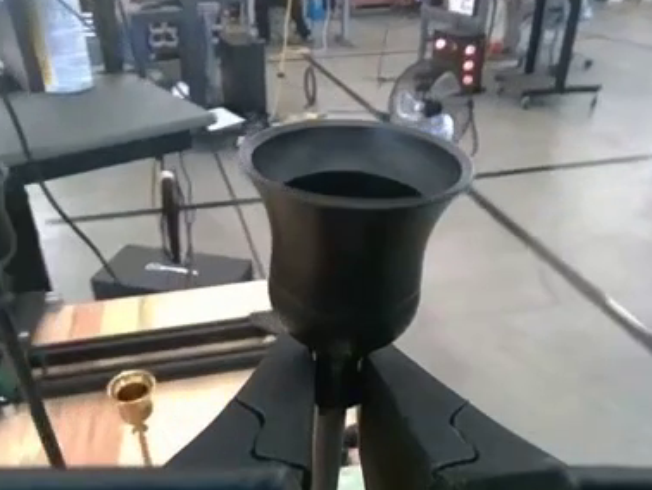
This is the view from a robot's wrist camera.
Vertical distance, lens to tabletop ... 44.3cm.
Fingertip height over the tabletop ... 36.7cm.
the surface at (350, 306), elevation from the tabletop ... 39.0cm.
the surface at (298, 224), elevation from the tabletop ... 40.3cm.
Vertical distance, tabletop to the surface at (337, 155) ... 40.3cm.
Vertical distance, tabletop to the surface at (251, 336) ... 0.0cm.
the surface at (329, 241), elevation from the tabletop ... 40.1cm.
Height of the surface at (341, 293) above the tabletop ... 39.2cm.
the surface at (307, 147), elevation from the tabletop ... 40.5cm.
